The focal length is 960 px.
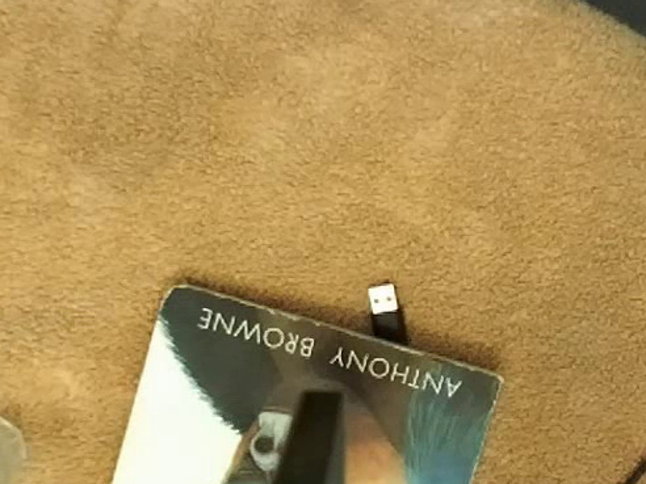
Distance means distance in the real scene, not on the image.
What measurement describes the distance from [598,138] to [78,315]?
0.257m

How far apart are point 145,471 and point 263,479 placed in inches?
2.13

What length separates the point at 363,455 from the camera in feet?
1.453

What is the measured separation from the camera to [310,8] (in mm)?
456

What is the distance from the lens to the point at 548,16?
1.489ft

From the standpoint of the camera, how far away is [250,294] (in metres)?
0.457

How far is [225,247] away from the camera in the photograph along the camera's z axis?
457mm

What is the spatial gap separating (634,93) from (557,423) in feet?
0.534

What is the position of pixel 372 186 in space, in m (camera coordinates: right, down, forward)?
(0.024, -0.026, 0.456)

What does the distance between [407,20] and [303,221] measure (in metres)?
0.105

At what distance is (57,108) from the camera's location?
0.459 meters

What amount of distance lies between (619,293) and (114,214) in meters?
0.241

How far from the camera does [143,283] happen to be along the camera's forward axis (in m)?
0.456

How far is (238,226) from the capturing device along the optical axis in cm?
45.7

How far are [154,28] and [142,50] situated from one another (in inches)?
0.45

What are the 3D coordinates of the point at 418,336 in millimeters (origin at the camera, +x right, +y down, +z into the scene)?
(46, 45, 456)

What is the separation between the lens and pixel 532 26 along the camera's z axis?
45.4cm

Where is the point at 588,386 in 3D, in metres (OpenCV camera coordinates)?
(0.130, 0.070, 0.456)
